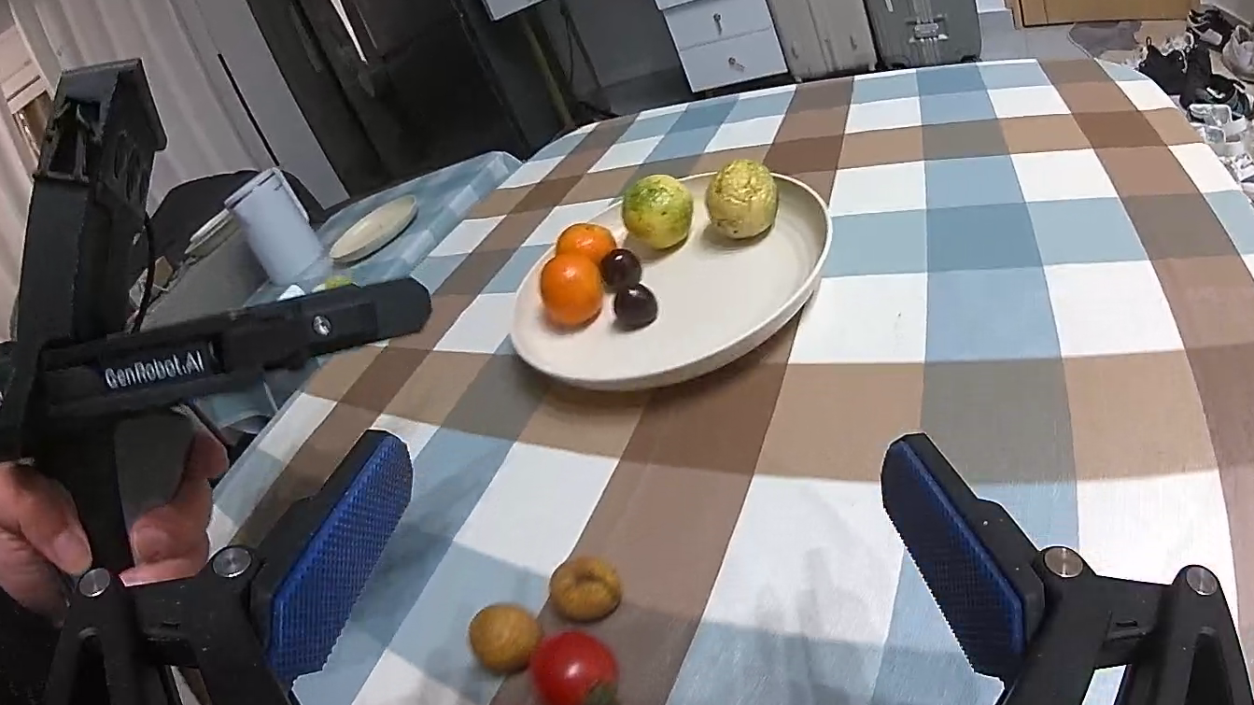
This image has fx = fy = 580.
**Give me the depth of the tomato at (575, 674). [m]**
0.157 m

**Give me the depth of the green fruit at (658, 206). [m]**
0.371 m

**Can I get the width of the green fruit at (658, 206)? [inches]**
1.8 in

